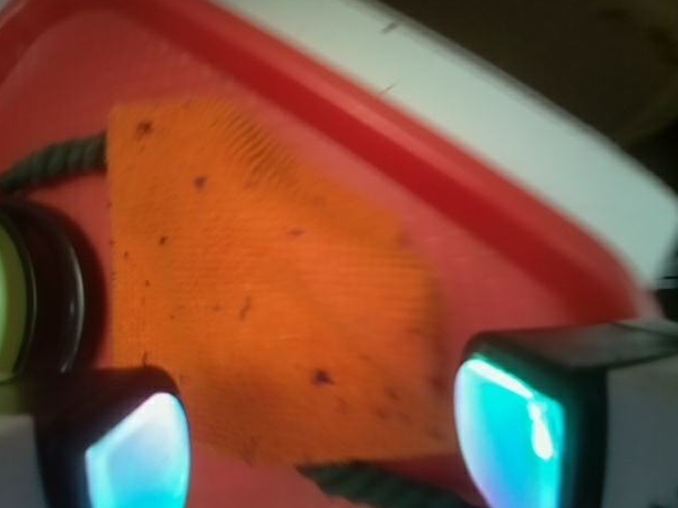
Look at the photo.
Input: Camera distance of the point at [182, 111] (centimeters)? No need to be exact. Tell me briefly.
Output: The point at [182, 111] has a depth from the camera of 10 centimeters.
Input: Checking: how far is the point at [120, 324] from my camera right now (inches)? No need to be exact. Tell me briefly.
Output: Along the camera's viewing axis, the point at [120, 324] is 4 inches out.
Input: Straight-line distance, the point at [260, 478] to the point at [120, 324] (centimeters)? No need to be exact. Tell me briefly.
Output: As the crow flies, the point at [260, 478] to the point at [120, 324] is 7 centimeters.
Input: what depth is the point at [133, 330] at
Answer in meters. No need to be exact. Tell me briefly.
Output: The range from the camera to the point at [133, 330] is 0.11 meters.
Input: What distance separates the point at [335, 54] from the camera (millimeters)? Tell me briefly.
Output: The distance between the lens and the point at [335, 54] is 137 millimeters.
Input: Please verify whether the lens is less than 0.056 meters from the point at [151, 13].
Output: no
